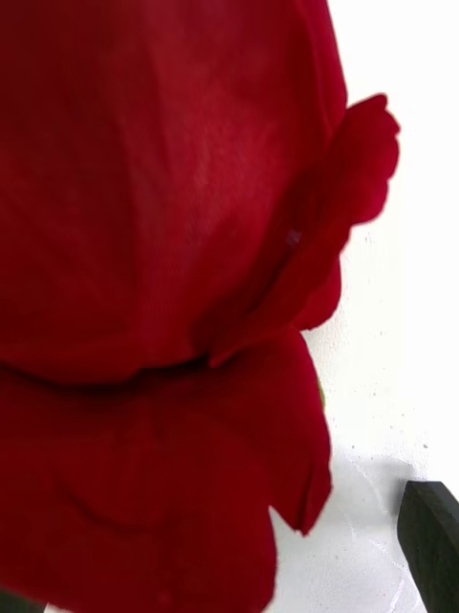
Report the point-to-point distance between the spot at (x=401, y=556) and the spot at (x=375, y=294). Use centimetres. -> 7.7 cm.
How far away from the viewer does the spot at (x=401, y=556) sit (centimetres)? -> 10.6 cm.
If I'm looking through this camera, how far away is the spot at (x=372, y=374) (centimetres)? -> 9.3 cm.
Is distance camera to the spot at (x=343, y=11) smaller than 4.2 cm? Reply YES or NO. -> NO.
Kindly provide the distance between the spot at (x=378, y=544) and the spot at (x=429, y=377). Use centimetres. -> 5.1 cm.
Please tell me the depth of the spot at (x=407, y=317) as seen from the camera. Use centimetres. -> 9.0 cm.
Say how far the spot at (x=407, y=317) is from the spot at (x=372, y=374). Use centimetres. -> 1.6 cm.
Give me the depth of the spot at (x=378, y=544). Use centimetres. -> 10.5 cm.
